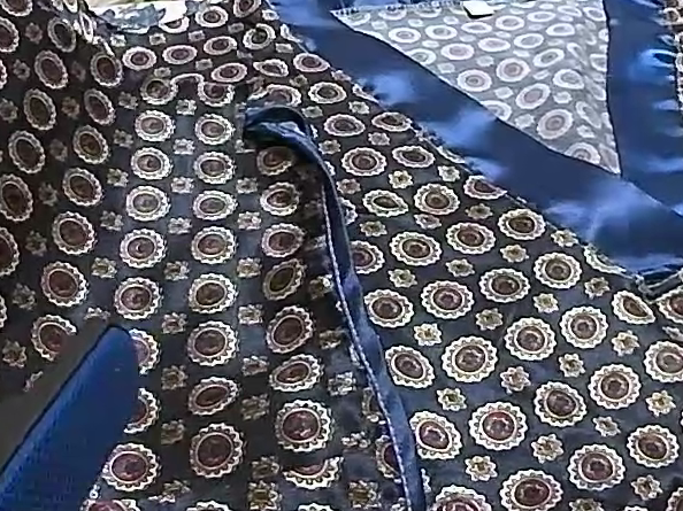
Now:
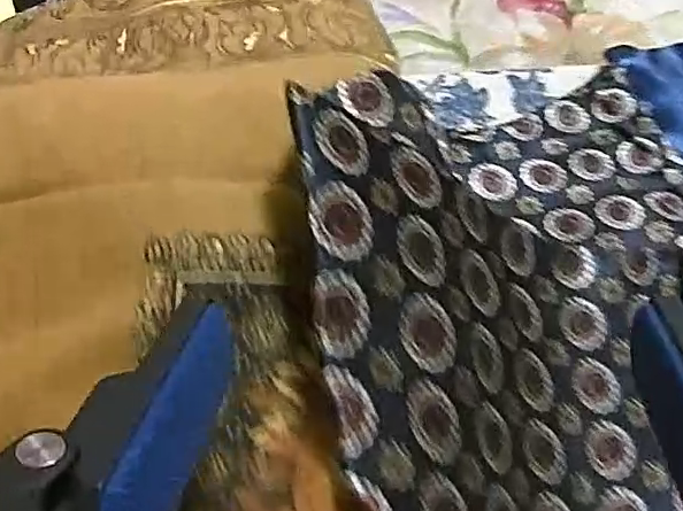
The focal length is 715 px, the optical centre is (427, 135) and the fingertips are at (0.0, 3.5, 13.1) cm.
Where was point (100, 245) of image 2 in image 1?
out of view
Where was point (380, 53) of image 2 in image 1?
out of view
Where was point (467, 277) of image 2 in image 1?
[40, 63]
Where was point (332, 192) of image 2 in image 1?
out of view
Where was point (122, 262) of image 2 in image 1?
out of view
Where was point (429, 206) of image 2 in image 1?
[18, 16]
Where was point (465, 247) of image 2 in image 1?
[44, 47]
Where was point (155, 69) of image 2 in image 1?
out of view
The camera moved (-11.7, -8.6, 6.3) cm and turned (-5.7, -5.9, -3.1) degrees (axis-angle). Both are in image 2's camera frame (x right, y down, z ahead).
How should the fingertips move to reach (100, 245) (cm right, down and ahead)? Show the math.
In image 1: out of view, so can't triangulate
Depth by eye ≈ 14.6 cm
Right of the camera ≈ -7.3 cm
Down from the camera ≈ 2.4 cm
Offset = (right, down, depth) - fingertips = (-7.3, 2.4, 14.6) - (0.0, 3.5, 13.1) = (-7.3, -1.1, 1.5) cm
Between the fingers? no
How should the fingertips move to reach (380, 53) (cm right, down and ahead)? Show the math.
In image 1: out of view, so can't triangulate
Depth by eye ≈ 20.7 cm
Right of the camera = (x - centre x) × depth / focal length = (380 - 427) × 20.7 / 715 = -1.4 cm
Down from the camera = (y - centre y) × depth / focal length = (53 - 135) × 20.7 / 715 = -2.4 cm
Offset = (right, down, depth) - fingertips = (-1.4, -2.4, 20.7) - (0.0, 3.5, 13.1) = (-1.4, -5.9, 7.6) cm
Between the fingers? no
